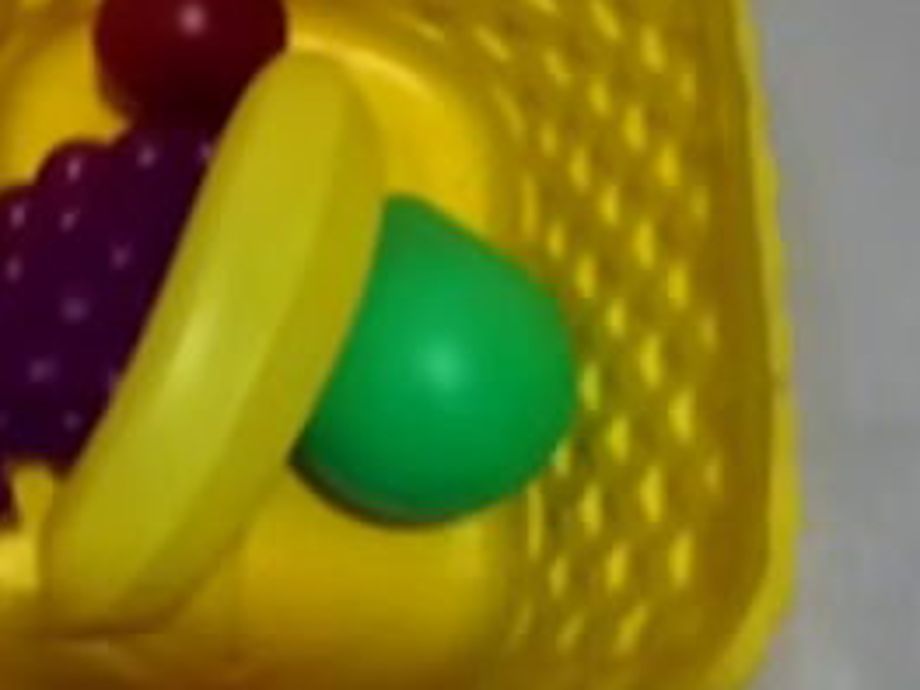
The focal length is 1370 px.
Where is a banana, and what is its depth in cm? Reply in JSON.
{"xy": [215, 323], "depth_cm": 25.4}
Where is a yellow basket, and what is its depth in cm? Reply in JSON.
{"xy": [697, 271], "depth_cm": 27.3}
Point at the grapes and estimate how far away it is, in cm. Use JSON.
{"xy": [36, 288], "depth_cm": 27.6}
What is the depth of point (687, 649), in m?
0.24
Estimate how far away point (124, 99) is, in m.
0.32
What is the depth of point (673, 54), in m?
0.28
